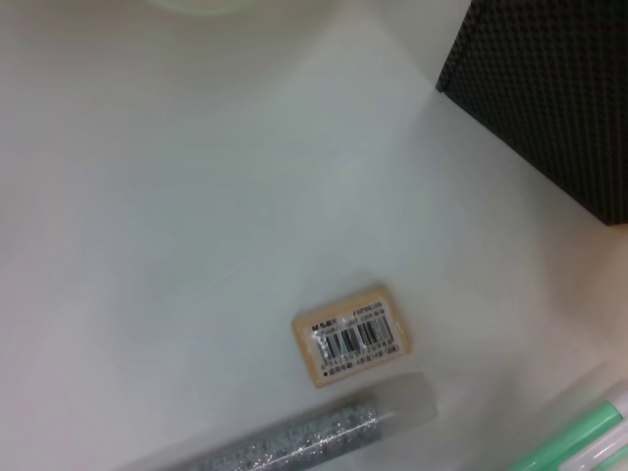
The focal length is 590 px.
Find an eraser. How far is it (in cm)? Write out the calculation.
Pixel: (347, 338)
Opposite edges: (302, 355), (399, 316)
Apparent size = √((399 - 302)² + (355 - 316)²) = 105 px
Real size ≈ 3.2 cm
Depth = focal length · real size / apparent size = 590 · 3.2 / 105 = 18.0 cm
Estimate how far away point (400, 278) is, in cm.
19.1
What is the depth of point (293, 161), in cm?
19.6
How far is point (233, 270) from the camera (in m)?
0.194
